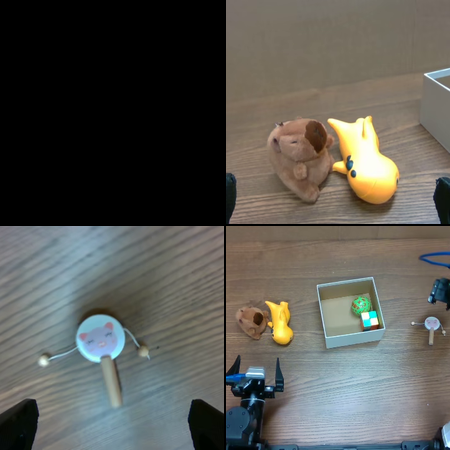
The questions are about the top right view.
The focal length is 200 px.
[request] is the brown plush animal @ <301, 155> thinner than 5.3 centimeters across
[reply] No.
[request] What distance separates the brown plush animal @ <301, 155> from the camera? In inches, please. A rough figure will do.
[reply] 10 inches, roughly.
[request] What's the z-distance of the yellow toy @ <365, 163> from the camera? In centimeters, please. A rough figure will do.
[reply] That's 24 centimeters.
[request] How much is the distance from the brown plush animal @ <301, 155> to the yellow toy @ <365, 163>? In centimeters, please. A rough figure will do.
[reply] My estimate is 8 centimeters.
